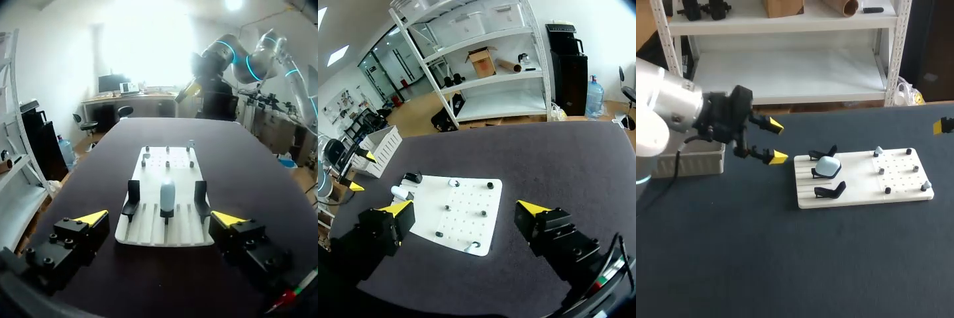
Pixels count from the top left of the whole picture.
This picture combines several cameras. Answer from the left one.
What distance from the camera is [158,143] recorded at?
0.468m

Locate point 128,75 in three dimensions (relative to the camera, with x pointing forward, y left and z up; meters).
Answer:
(2.330, 0.599, 1.642)

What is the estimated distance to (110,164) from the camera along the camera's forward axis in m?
0.367

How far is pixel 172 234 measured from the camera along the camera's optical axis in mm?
187

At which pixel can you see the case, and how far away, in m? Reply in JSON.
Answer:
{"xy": [167, 195], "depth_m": 0.197}

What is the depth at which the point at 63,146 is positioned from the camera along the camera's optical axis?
4.691ft

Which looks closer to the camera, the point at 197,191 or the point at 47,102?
the point at 197,191

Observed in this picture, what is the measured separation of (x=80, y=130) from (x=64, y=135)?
1.324ft

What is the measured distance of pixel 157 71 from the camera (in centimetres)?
201.9

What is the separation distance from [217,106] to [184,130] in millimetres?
1146

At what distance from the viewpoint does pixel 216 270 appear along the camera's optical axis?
5.30 inches

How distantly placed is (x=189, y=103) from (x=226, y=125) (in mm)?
1753

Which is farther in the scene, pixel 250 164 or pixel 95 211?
pixel 250 164

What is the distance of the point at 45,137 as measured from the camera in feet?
3.670

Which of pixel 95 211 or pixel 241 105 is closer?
pixel 95 211

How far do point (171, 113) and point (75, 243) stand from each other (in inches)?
88.39

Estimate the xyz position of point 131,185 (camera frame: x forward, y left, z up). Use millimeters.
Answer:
(239, 48, -47)

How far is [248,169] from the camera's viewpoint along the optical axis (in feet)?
1.092

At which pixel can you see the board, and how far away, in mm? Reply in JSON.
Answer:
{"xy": [165, 234], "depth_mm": 188}
